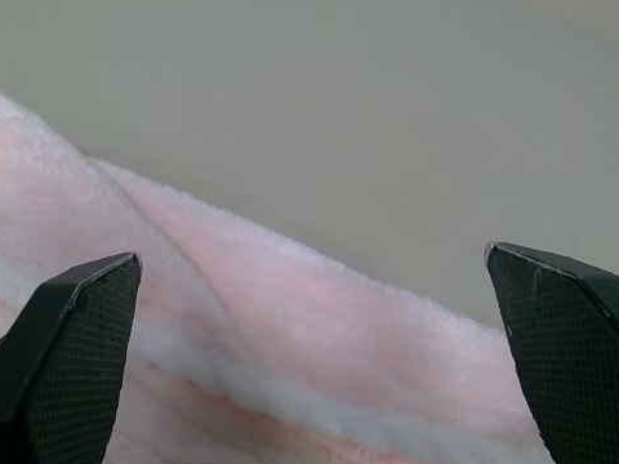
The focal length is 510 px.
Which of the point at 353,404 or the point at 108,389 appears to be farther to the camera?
the point at 353,404

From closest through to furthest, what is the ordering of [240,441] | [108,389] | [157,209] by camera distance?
[108,389] < [240,441] < [157,209]

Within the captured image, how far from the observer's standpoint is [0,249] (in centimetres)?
14.9

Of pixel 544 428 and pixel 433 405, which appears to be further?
pixel 433 405

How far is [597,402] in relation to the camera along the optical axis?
0.239 feet

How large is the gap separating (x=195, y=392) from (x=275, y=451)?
1.01 inches

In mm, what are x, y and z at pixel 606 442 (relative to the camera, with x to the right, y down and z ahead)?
(40, 29, 71)

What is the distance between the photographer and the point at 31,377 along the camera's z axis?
5.9cm

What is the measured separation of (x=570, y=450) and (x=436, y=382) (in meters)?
0.071

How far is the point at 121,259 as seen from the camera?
95 mm

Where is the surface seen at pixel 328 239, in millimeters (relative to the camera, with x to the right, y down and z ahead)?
(6, 3, 180)

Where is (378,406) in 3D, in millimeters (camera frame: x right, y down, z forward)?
(19, 48, 140)

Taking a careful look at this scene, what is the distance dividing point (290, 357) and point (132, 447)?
4.9 cm

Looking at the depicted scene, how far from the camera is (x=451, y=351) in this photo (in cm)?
15.6

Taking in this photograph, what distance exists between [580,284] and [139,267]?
81mm

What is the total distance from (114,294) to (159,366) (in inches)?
2.10

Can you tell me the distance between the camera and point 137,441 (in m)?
0.121

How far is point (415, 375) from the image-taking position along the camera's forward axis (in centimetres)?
14.8

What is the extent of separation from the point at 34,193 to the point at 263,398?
0.345ft

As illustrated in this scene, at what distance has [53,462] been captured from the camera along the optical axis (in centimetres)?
6.2

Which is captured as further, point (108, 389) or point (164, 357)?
point (164, 357)

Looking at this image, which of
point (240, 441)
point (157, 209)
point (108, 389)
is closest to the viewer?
point (108, 389)

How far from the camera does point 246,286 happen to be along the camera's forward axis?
0.523 feet
